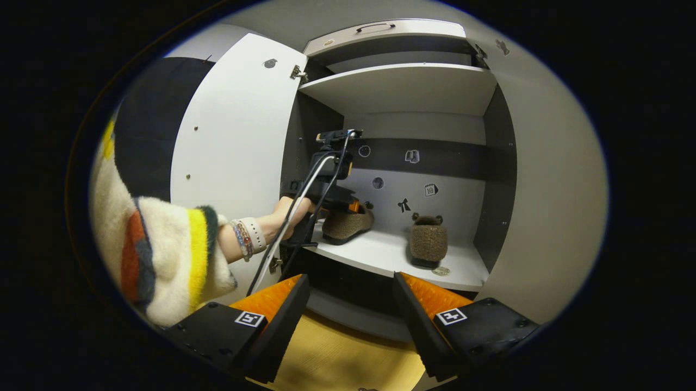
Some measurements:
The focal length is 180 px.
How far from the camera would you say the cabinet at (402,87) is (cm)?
34.5 cm
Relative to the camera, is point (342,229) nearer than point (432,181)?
Yes
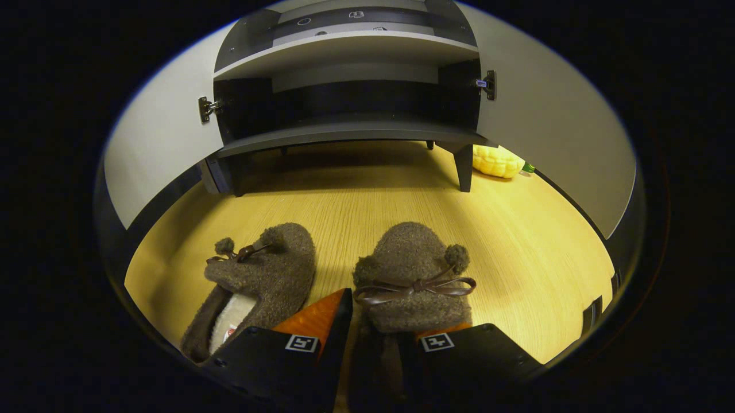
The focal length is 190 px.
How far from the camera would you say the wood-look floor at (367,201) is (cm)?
28.2 cm
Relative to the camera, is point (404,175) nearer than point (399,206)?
No
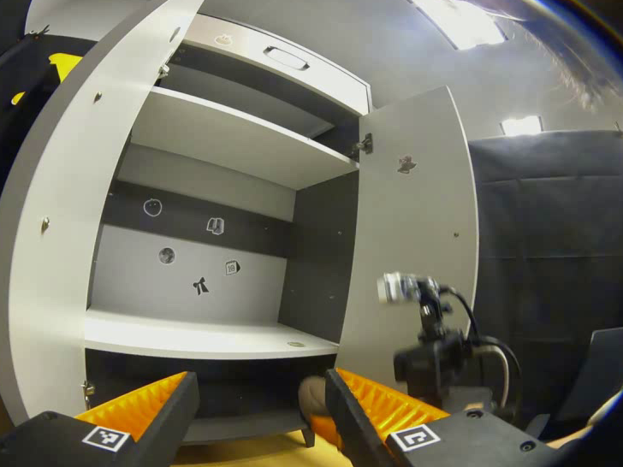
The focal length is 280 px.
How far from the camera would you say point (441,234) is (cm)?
42.0 cm
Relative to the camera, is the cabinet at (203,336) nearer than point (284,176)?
Yes
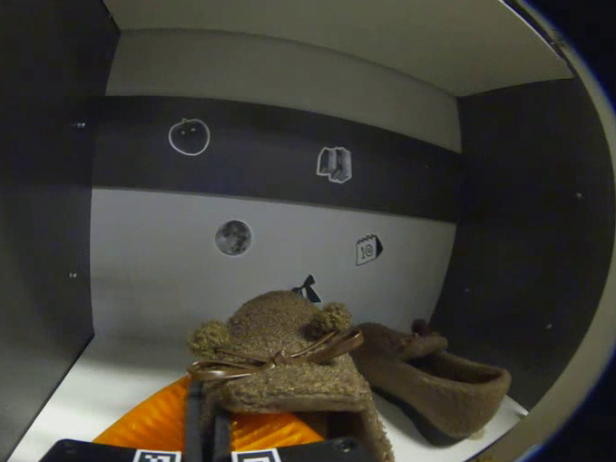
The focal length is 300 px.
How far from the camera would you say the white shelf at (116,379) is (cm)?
20.8 cm
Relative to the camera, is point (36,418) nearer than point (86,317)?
Yes
